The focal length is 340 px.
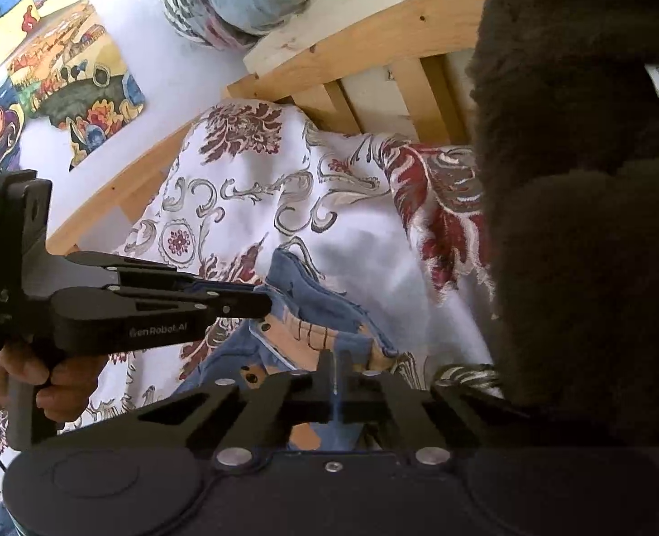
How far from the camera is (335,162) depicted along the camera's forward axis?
0.32 metres

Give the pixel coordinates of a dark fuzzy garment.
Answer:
(579,236)

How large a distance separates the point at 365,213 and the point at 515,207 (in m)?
0.12

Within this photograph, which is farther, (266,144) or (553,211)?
(266,144)

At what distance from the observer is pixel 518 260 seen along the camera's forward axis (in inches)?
3.40

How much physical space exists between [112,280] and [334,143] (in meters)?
0.29

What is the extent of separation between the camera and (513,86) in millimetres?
92

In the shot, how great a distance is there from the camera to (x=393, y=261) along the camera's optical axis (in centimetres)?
17.0

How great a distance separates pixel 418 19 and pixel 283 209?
211mm

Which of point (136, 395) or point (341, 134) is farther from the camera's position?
point (341, 134)

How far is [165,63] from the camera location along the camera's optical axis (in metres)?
0.60

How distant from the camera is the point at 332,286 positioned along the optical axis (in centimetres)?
21.5

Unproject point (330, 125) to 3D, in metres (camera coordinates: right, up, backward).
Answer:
(0.001, 0.210, -0.470)

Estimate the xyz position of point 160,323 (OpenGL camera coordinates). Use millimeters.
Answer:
(-86, -27, -155)

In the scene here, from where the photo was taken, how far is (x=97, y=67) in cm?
53.0

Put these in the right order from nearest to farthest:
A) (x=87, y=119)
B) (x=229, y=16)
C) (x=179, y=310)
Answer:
(x=179, y=310)
(x=229, y=16)
(x=87, y=119)

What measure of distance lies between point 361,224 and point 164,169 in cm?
59.8

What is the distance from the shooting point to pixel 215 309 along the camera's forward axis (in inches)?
7.65
